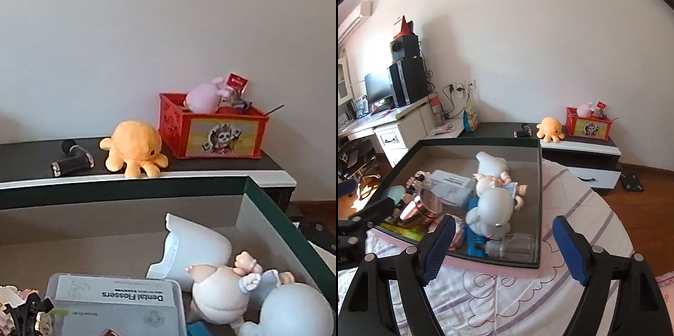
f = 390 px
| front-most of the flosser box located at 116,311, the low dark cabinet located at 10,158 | the flosser box |
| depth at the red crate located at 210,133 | 127 cm |
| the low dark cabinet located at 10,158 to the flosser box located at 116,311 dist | 105 cm |
